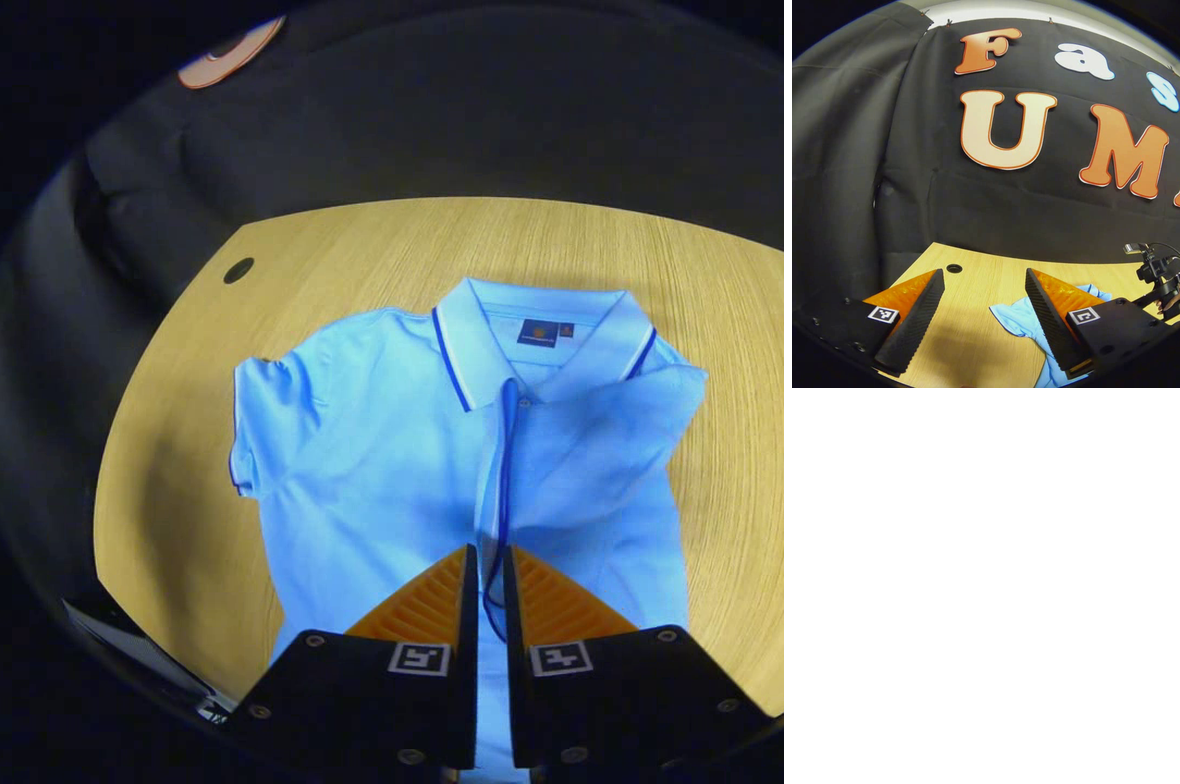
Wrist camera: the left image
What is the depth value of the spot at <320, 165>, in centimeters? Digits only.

36.0

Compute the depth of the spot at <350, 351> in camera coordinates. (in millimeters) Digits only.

296

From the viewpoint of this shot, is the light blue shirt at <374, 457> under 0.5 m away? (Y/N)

Y

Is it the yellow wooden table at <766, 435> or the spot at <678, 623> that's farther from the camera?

yellow wooden table at <766, 435>

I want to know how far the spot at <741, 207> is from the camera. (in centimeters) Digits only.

17.6

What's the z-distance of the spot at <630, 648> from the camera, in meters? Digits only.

0.047

